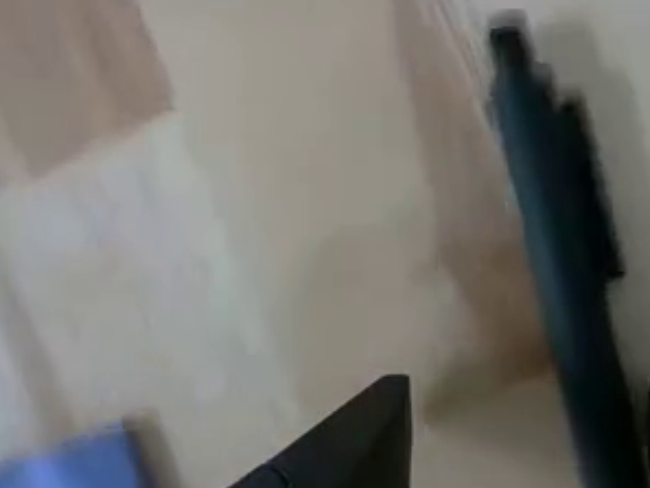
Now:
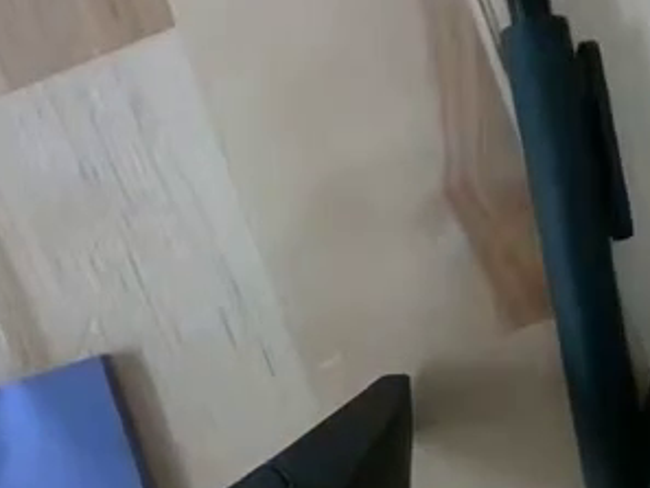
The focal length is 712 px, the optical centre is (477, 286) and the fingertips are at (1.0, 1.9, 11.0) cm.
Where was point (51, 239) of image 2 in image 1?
[72, 314]
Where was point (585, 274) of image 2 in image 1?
[579, 310]
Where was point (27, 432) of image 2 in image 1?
out of view
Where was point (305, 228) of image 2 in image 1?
[304, 292]
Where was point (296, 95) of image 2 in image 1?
[291, 164]
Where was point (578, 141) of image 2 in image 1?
[564, 192]
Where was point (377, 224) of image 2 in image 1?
[374, 284]
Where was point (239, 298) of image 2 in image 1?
[246, 362]
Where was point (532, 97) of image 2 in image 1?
[521, 153]
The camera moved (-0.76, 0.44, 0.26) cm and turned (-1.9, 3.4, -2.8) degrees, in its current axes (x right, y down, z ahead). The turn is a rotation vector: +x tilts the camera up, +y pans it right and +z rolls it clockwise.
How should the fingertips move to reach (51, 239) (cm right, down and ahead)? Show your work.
Same point in image 1: (72, 314)
Lens distortion: small
With the camera's turn undone = (72, 314) rotated by (1.9, -3.4, 2.8) degrees = (14, 269)
Shift in x = 14 - 51 = -37 px
Pixels from centre = 14 - 477 = -463 px
Depth = (focal length * move right - pixels from centre * move ahead) / shift = (712 * (-0.76) - (-463) * 0.26) / (-37) = (-541.12 - (-120.38)) / (-37) = -420.74 / (-37) = 11.4 cm
Right of the camera = (x - centre x) * depth / focal length = (51 - 477) * 11.4 / 712 = -6.8 cm
Down from the camera = (y - centre y) * depth / focal length = (239 - 286) * 11.4 / 712 = -0.8 cm
Offset = (right, down, depth) - fingertips = (-6.8, -0.8, 11.4) - (1.0, 1.9, 11.0) = (-7.8, -2.7, 0.4) cm
Is that point where the fingertips would close? no
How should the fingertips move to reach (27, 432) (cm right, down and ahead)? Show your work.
Same point in image 1: out of view, so can't triangulate
Depth by eye ≈ 11.0 cm
Right of the camera = (x - centre x) * depth / focal length = (27 - 477) * 11.0 / 712 = -7.0 cm
Down from the camera = (y - centre y) * depth / focal length = (432 - 286) * 11.0 / 712 = 2.3 cm
Offset = (right, down, depth) - fingertips = (-7.0, 2.3, 11.0) - (1.0, 1.9, 11.0) = (-8.0, 0.4, 0.0) cm
Is that point where the fingertips would close? no
